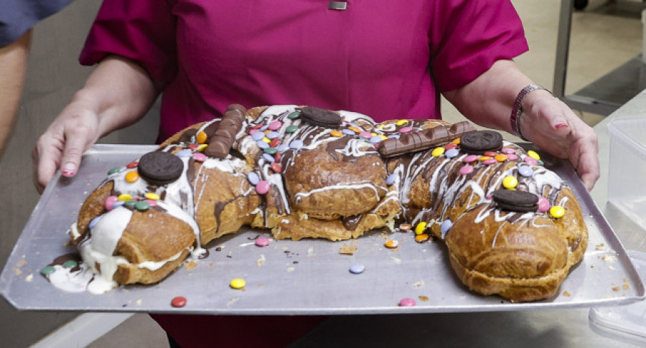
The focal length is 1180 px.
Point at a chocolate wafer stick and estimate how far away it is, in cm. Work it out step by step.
Pixel: (423, 139)
Edge pixels: (378, 150), (472, 126)
Size in pixels = sqrt((472 - 378)**2 + (150 - 126)**2) = 97 px
Real size ~ 9.9 cm
Distance from the camera = focal length * real size / size in pixels = 1180 * 9.9 / 97 = 120.4 cm
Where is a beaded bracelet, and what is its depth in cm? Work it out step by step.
Pixel: (520, 108)
Edge pixels: (512, 131), (532, 83)
Size in pixels = sqrt((532 - 512)**2 + (131 - 83)**2) = 52 px
Real size ~ 5.6 cm
Distance from the camera = focal length * real size / size in pixels = 1180 * 5.6 / 52 = 127.1 cm
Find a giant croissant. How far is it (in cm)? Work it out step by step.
Pixel: (336, 194)
Edge pixels: (96, 191), (577, 205)
Size in pixels = sqrt((577 - 96)**2 + (205 - 191)**2) = 481 px
Real size ~ 47.2 cm
Distance from the camera = focal length * real size / size in pixels = 1180 * 47.2 / 481 = 115.8 cm
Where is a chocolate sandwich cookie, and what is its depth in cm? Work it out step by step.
Pixel: (160, 167)
Edge pixels: (137, 167), (183, 168)
Size in pixels = sqrt((183 - 137)**2 + (168 - 167)**2) = 46 px
Real size ~ 4.5 cm
Distance from the camera = focal length * real size / size in pixels = 1180 * 4.5 / 46 = 115.4 cm
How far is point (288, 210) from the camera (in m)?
1.174
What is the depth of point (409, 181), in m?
1.191
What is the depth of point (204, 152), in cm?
118.7
